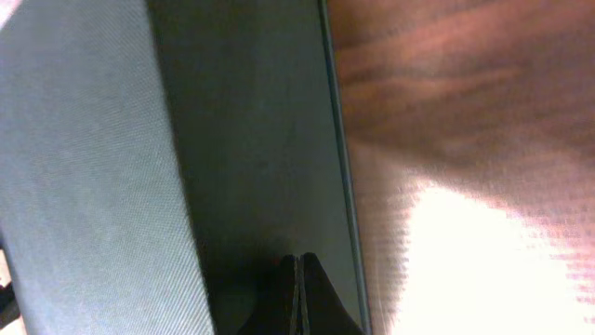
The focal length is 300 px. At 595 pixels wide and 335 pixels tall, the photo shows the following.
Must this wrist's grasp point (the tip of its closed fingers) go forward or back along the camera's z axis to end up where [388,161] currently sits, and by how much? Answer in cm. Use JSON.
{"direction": "forward", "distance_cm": 3.0}

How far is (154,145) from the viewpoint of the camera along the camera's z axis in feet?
0.230

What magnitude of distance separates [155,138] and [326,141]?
6.9 centimetres

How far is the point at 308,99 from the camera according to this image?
11.3cm

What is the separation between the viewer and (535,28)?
9.0 centimetres

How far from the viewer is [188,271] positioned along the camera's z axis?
2.77 inches

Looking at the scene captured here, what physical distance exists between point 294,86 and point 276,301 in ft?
0.232

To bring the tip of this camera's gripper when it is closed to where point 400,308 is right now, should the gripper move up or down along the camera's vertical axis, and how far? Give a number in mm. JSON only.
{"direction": "down", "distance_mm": 29}

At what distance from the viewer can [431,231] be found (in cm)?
12.0

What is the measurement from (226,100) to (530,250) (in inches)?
4.39

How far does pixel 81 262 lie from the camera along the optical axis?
109 millimetres

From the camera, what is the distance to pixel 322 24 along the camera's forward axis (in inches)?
4.92

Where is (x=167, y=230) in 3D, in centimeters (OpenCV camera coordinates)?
(-3.1, 1.6, 7.3)

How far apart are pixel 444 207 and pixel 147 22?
0.371 ft

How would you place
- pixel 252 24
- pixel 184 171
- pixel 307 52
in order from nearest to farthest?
pixel 184 171, pixel 252 24, pixel 307 52

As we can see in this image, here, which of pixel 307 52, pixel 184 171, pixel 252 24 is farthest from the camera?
pixel 307 52

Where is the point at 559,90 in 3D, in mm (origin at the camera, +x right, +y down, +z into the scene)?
(80, -23, 90)

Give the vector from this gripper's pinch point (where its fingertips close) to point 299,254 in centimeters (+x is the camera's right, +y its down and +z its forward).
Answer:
(0.2, -0.5, 0.6)

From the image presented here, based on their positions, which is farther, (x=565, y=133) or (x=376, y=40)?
(x=376, y=40)

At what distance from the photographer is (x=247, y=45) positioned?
88mm

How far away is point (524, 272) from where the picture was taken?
10.5 cm

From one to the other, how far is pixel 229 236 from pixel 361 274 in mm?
86

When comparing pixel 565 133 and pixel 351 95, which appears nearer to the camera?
pixel 565 133

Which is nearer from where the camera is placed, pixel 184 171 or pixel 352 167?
pixel 184 171

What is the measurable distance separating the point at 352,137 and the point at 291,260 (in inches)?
2.60

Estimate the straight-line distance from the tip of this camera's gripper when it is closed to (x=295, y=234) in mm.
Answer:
13

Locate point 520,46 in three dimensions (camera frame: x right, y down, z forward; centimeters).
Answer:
(7.0, -3.7, 9.3)
